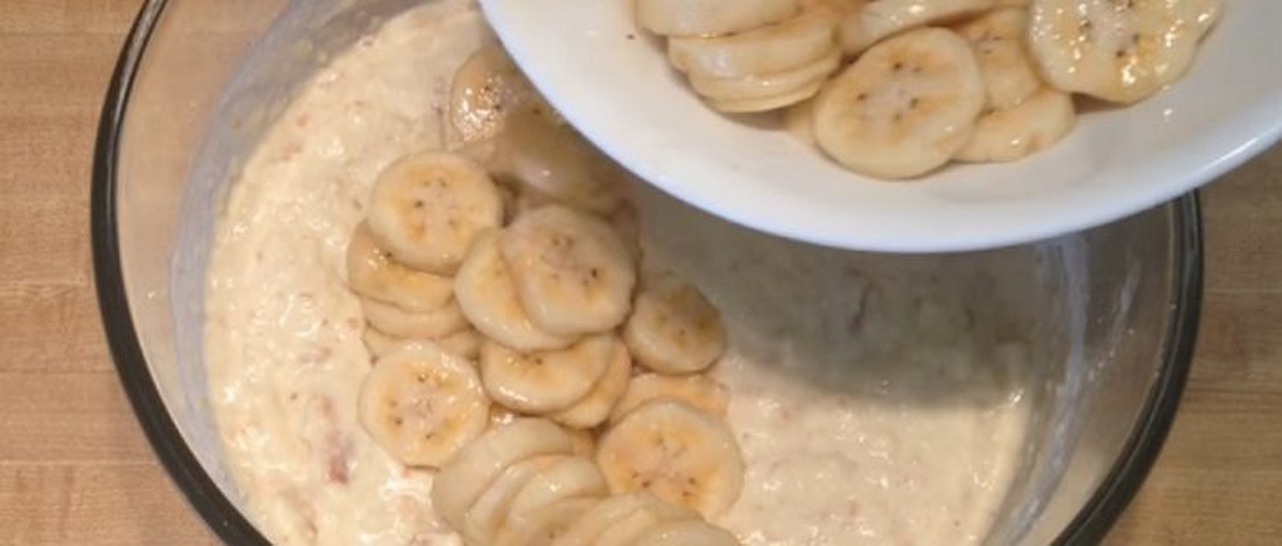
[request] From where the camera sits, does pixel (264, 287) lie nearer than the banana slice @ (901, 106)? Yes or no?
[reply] No
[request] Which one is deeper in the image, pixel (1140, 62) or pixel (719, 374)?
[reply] Pixel (719, 374)
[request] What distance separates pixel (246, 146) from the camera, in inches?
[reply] 20.4 inches
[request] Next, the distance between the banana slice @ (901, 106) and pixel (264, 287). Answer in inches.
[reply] 6.3 inches
